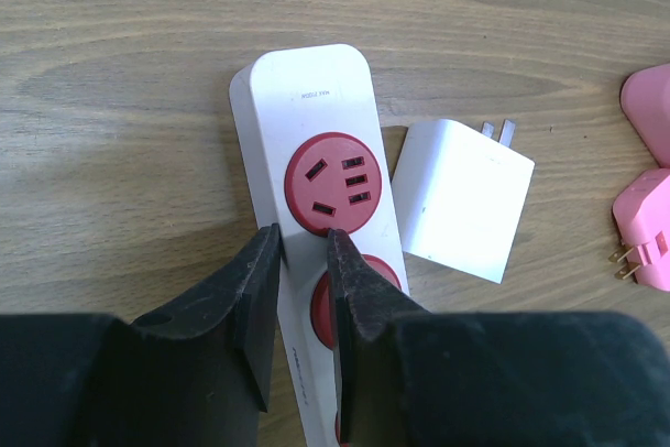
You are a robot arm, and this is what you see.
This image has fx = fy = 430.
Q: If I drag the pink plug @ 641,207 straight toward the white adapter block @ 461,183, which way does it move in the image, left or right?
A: left
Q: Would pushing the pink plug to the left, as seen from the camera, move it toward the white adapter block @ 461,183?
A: yes
